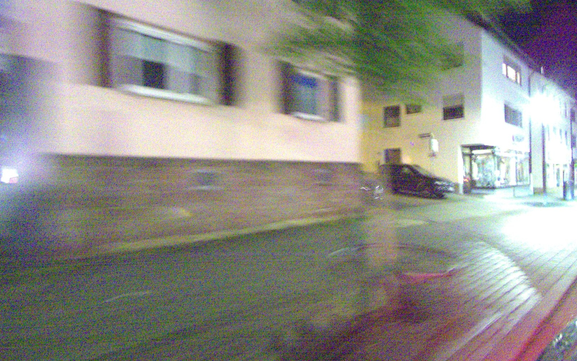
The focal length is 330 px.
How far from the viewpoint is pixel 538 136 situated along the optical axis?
86.5 ft

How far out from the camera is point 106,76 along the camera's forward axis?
5.59m

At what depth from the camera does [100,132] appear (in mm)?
5598

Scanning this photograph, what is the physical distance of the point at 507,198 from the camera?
694 inches

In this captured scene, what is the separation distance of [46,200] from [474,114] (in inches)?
751

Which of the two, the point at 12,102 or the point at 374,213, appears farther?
the point at 374,213

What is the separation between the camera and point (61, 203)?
17.0ft

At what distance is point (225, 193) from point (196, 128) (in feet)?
4.65

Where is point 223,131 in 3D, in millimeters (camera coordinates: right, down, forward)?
(-1382, -1005, 7105)

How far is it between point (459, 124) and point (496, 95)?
2825 mm

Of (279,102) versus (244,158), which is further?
(279,102)

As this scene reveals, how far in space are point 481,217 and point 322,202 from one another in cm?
506

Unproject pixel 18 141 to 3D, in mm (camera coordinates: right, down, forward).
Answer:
(-3857, -541, 4858)

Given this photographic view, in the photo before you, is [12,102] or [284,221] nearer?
[12,102]

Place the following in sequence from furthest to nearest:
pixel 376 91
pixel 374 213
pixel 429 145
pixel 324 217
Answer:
1. pixel 429 145
2. pixel 374 213
3. pixel 324 217
4. pixel 376 91

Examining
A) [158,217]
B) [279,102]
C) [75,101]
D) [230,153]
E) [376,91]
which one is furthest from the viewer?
[279,102]

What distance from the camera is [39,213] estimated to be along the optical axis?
197 inches

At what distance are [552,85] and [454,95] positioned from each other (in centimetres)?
1632

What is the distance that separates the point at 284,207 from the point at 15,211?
5.00m

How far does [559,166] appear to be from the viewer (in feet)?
97.0

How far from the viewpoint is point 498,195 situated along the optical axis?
18.5 m

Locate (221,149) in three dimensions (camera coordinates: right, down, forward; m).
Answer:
(-1.41, -0.62, 7.06)

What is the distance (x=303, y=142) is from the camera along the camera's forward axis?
864cm
